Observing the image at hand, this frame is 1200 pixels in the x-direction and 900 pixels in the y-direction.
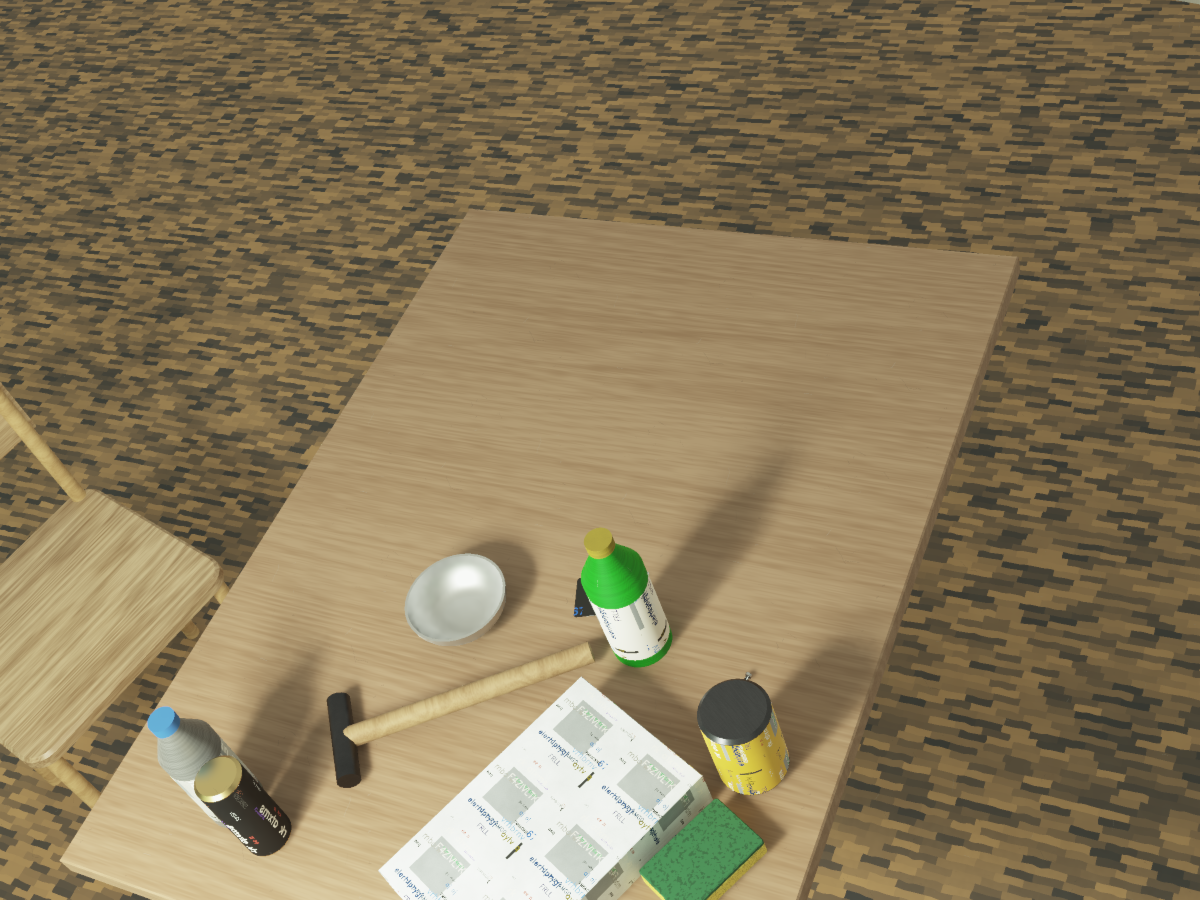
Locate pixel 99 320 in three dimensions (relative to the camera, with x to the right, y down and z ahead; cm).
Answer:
(-127.5, -33.0, 389.0)

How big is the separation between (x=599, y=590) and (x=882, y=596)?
0.315 meters

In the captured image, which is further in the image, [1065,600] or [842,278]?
[1065,600]

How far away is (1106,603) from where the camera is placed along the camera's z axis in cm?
261.9

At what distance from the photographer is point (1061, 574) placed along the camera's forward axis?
8.788 ft

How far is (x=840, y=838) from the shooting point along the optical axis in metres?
2.471

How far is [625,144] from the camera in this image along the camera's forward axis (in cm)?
378.9

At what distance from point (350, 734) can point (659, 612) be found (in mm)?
370

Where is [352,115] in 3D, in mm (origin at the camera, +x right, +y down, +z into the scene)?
(-679, -918, 4189)

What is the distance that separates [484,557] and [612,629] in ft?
0.735

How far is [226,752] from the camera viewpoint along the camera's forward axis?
5.334ft

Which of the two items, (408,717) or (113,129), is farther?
(113,129)

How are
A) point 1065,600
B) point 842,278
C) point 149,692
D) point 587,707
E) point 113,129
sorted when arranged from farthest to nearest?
point 113,129 > point 149,692 > point 1065,600 > point 842,278 > point 587,707

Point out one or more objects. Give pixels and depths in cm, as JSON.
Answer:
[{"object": "box", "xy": [556, 812], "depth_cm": 152.3}]

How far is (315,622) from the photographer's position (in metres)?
1.837

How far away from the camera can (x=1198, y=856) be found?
2.303 m

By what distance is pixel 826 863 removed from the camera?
245.0cm

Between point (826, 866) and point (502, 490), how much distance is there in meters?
0.959
